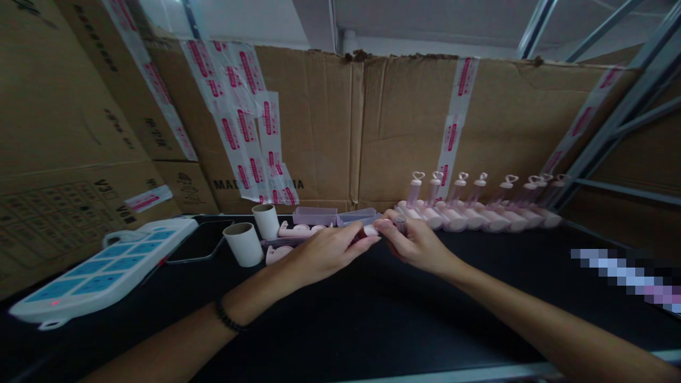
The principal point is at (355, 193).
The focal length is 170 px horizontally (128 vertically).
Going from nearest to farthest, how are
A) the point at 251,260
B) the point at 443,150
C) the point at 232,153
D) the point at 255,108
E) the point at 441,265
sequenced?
the point at 441,265 → the point at 251,260 → the point at 255,108 → the point at 232,153 → the point at 443,150

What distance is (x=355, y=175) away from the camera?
1.576ft

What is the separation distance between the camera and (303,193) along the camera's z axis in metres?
0.495

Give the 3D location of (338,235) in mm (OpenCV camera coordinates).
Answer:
(-21, 69, 216)

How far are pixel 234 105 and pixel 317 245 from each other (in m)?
0.416

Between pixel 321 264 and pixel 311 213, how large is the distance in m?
0.283

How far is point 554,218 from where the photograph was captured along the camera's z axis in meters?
0.477

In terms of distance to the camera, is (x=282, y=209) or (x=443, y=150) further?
(x=282, y=209)

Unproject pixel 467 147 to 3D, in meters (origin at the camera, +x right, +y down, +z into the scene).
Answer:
(0.303, -0.166, 0.468)

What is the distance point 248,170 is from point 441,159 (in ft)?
1.704

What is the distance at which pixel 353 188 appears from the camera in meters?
0.501

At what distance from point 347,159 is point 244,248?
0.335 meters

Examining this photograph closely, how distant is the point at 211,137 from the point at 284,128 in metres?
0.169

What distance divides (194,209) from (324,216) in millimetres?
380

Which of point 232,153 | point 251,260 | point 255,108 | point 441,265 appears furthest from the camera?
point 232,153

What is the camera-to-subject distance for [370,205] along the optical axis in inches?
21.19

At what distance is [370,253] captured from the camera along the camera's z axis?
36.7cm

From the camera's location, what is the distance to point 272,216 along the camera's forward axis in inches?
15.18

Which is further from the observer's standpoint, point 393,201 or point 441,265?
point 393,201

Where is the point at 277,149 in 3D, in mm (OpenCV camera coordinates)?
(-189, -142, 420)

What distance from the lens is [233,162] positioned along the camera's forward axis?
43.2 centimetres

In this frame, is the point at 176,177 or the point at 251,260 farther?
the point at 176,177

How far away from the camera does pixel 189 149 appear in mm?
398
